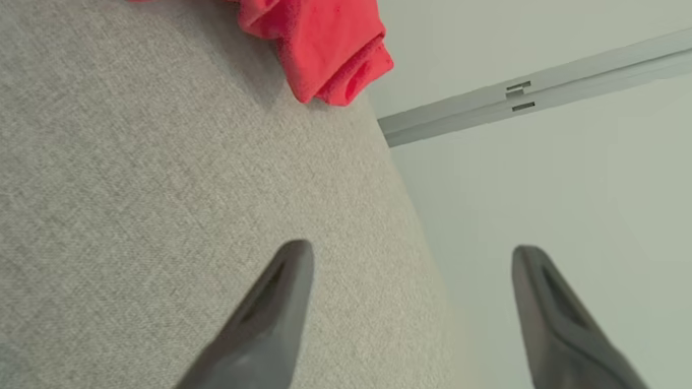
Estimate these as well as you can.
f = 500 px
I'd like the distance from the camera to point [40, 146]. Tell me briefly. Maybe 141 millimetres.
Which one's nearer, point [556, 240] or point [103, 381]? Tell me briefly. Point [103, 381] is in front.
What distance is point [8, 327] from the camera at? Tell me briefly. 124 millimetres, roughly.
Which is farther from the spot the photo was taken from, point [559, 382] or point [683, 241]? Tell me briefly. The more distant is point [683, 241].
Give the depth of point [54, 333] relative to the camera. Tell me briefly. I'd estimate 133 millimetres.
